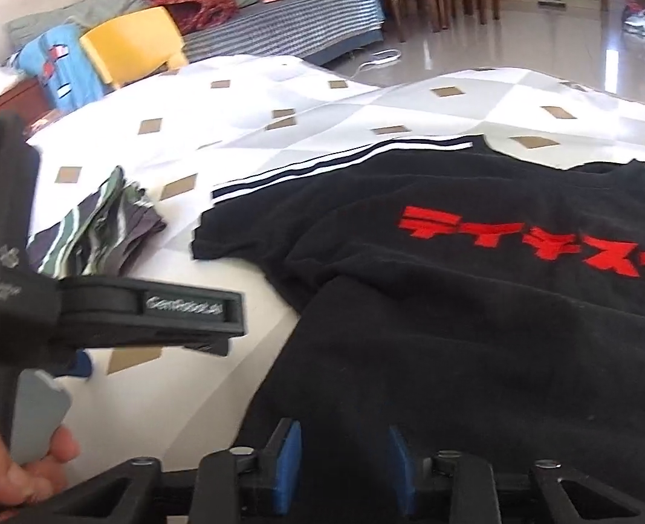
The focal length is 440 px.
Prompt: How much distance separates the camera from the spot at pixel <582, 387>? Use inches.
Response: 7.5 in

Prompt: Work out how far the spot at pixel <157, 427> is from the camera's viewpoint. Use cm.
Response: 23.3 cm

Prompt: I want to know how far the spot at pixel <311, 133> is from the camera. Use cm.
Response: 55.4 cm

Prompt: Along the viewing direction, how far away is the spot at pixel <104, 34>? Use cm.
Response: 88.6 cm

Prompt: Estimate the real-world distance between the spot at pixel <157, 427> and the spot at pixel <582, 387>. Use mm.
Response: 231 mm

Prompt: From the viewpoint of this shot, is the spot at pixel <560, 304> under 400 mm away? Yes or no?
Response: yes

